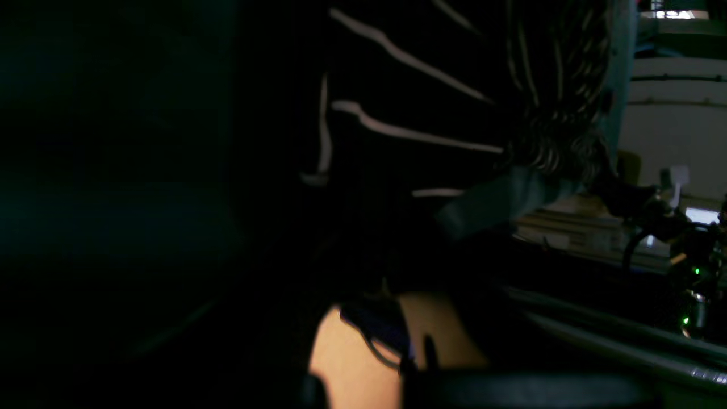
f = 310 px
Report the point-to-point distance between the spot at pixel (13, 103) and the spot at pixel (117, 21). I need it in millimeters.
26 mm.
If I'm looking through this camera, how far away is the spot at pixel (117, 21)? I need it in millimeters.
67 mm.
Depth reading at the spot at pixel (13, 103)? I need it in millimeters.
58 mm.
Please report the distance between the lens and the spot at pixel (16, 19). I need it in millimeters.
56 mm.
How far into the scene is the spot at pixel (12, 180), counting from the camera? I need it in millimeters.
60 mm.
